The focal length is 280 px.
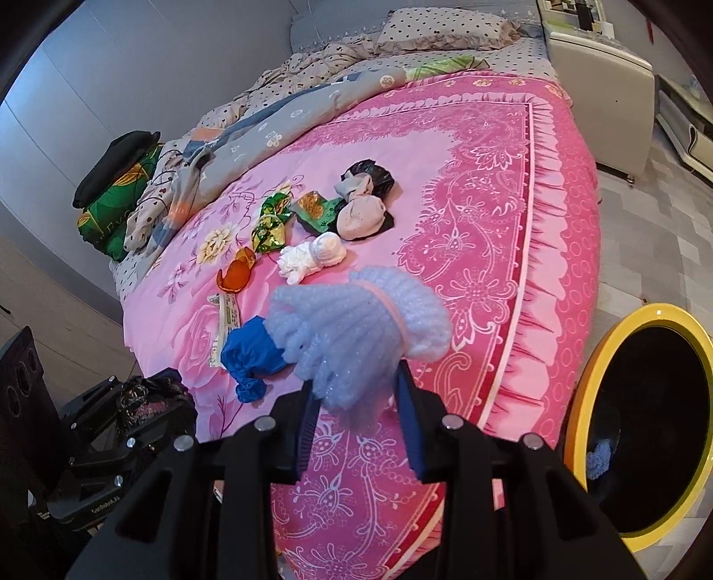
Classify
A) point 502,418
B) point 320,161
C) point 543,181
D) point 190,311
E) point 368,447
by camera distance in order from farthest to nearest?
point 320,161, point 190,311, point 543,181, point 368,447, point 502,418

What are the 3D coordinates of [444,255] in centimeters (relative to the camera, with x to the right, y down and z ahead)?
(8.4, -4.6, 24.9)

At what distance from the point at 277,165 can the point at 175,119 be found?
1553 millimetres

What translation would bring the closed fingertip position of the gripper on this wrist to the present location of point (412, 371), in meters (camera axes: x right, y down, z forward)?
(0.042, 0.015, 0.071)

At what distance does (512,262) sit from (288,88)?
4.775 feet

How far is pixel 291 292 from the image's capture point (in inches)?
4.69

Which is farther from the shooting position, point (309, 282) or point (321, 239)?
point (309, 282)

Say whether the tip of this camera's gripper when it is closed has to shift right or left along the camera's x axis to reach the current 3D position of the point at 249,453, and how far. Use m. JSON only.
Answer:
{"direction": "left", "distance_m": 0.031}

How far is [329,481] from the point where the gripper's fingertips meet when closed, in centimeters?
10.8

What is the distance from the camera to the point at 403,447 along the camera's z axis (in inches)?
6.86

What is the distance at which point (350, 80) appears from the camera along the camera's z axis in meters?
0.738

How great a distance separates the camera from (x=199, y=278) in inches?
17.15

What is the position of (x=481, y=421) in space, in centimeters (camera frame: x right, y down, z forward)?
(8.8, 8.3, 16.6)

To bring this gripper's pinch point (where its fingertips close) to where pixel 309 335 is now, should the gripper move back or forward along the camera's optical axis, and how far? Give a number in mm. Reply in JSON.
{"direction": "back", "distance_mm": 25}

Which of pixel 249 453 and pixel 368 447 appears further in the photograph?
pixel 368 447

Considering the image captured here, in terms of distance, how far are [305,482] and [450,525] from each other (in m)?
0.173

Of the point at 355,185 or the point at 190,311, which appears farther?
the point at 190,311

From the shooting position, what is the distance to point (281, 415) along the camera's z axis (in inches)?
3.34

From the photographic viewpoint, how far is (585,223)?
21.6 cm

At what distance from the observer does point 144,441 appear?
11.1cm

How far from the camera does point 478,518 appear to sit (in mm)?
43

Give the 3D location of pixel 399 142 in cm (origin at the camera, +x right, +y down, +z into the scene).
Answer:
(7.3, -27.3, 40.4)

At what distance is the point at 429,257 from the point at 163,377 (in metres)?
0.247

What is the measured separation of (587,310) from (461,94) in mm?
502

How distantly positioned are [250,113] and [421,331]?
4.644 ft

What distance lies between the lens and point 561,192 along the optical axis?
233 millimetres

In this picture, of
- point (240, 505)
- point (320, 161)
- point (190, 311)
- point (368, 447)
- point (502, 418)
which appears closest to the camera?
point (240, 505)
